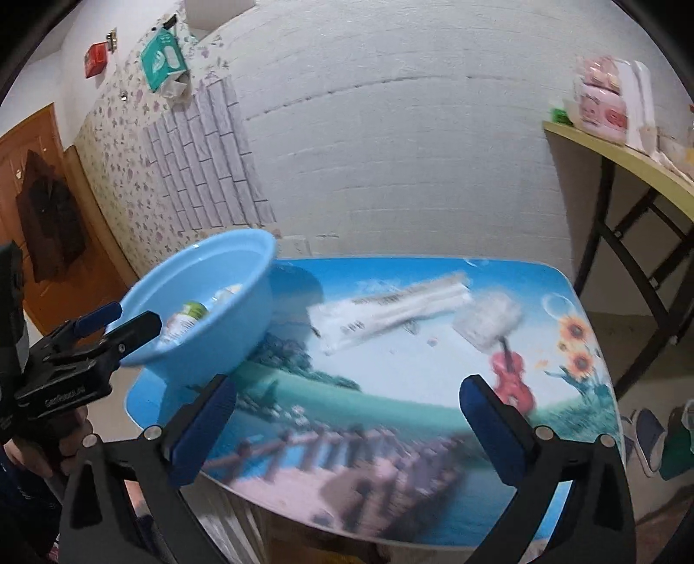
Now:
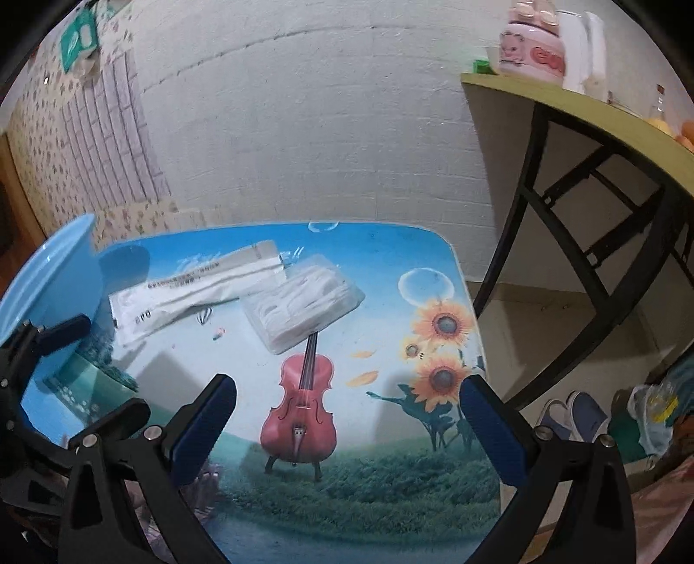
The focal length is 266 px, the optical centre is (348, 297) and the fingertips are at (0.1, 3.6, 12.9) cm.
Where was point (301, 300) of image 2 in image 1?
[497, 315]
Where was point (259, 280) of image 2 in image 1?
[454, 301]
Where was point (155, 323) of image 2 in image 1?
[366, 333]
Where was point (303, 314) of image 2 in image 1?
[501, 325]
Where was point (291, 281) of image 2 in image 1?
[481, 302]
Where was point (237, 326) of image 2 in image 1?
[445, 334]
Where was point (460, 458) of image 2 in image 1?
[598, 408]
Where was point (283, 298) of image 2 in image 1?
[486, 314]
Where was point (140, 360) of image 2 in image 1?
[353, 364]
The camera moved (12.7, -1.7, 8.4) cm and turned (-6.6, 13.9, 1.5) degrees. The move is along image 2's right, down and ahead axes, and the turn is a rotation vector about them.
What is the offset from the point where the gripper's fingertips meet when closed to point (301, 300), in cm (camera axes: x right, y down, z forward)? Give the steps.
Match in image 1: (497, 315)
Lens distortion: too large to triangulate
Depth ≈ 19.3 cm
Right of the camera = (x − centre x) × depth / focal length = (301 − 348) × 19.3 / 266 = -3.4 cm
Down from the camera = (y − centre y) × depth / focal length = (300 − 297) × 19.3 / 266 = 0.2 cm
From the fingertips = (right, down, depth) − fingertips = (-3.4, 0.2, 19.3) − (0.1, 3.6, 12.9) = (-3.5, -3.4, 6.4) cm
Is that point where the fingertips would close? no
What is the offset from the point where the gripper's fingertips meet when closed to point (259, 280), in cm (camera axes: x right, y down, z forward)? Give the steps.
Match in image 1: (454, 301)
Lens distortion: too large to triangulate
Depth ≈ 22.5 cm
Right of the camera ≈ -7.9 cm
Down from the camera ≈ -1.5 cm
From the fingertips = (right, down, depth) − fingertips = (-7.9, -1.5, 22.5) − (0.1, 3.6, 12.9) = (-8.0, -5.1, 9.6) cm
Is that point where the fingertips would close? no
